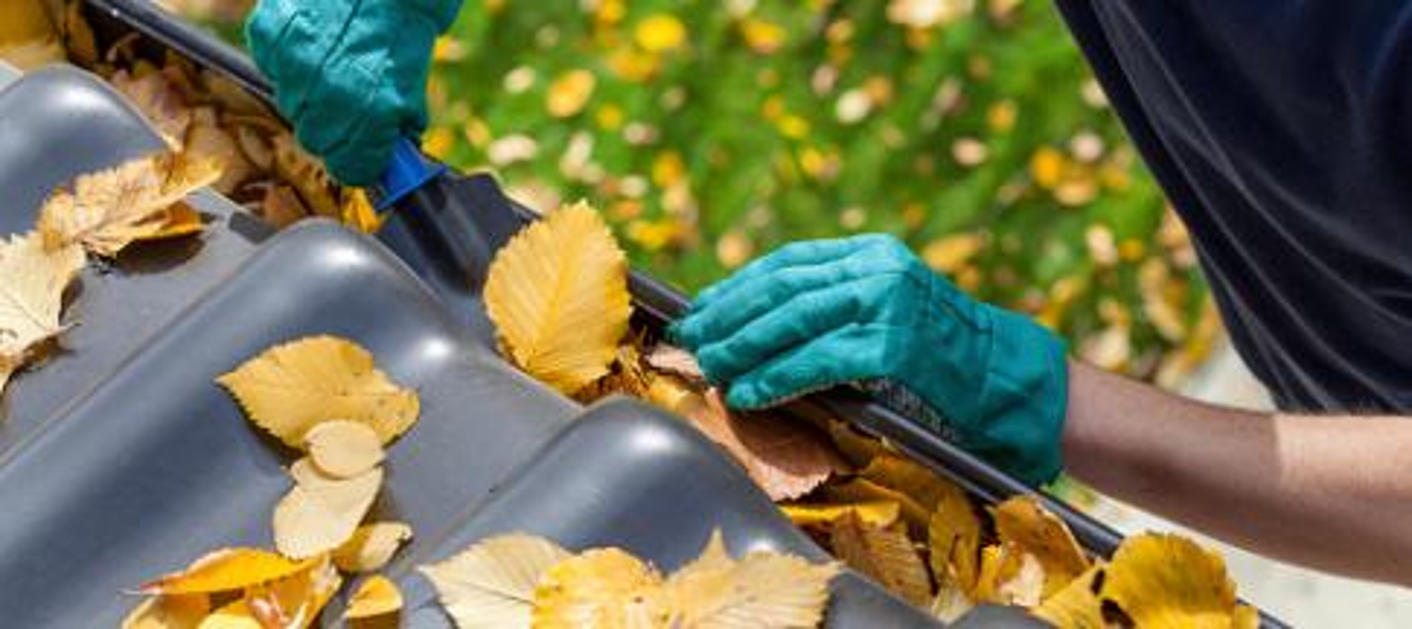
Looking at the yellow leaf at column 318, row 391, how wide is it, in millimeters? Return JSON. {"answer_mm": 54}
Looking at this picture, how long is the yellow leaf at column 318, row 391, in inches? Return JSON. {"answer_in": 3.8}
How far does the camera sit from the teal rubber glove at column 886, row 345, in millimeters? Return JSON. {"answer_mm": 1544}
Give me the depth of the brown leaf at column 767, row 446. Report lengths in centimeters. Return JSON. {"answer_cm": 148.9}
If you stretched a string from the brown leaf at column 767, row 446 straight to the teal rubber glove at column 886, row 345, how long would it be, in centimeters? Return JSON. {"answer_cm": 9.8}
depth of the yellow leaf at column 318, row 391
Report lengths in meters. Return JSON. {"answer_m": 1.408}
